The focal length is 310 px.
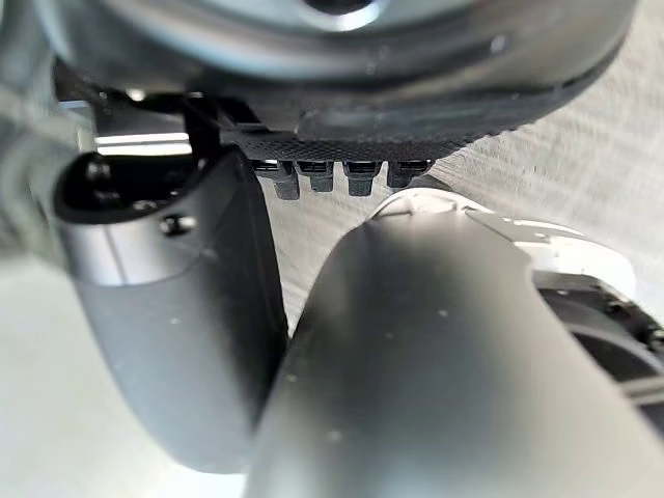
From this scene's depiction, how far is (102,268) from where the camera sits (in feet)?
0.150

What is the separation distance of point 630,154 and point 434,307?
602 millimetres

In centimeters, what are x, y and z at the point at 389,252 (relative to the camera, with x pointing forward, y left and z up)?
(10.0, -1.7, 0.0)

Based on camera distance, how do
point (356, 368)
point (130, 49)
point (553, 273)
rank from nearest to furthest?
point (130, 49) → point (356, 368) → point (553, 273)

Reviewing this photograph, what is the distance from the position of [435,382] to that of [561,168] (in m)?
0.580

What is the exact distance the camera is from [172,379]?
5.7 centimetres

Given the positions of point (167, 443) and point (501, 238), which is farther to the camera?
point (501, 238)

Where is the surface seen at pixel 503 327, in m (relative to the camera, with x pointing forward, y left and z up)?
(0.072, -0.038, -0.017)

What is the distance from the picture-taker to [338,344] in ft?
0.240

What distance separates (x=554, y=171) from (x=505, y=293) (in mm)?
540

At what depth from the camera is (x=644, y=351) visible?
0.074 metres

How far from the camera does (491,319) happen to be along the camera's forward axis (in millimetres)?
74

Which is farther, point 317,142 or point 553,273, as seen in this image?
point 553,273

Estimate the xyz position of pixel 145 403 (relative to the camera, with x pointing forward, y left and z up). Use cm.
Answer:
(5.8, 3.5, -2.8)

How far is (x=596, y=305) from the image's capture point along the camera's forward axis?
99 millimetres

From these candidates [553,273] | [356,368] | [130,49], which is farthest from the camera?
[553,273]

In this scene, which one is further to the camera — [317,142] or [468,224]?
[468,224]

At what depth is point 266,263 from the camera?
6.3 centimetres

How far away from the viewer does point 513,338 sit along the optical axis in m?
0.069

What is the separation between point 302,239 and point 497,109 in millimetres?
605

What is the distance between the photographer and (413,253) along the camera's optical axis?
9.8cm

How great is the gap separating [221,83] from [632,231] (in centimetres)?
67.4

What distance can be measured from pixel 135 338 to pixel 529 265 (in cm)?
11.4
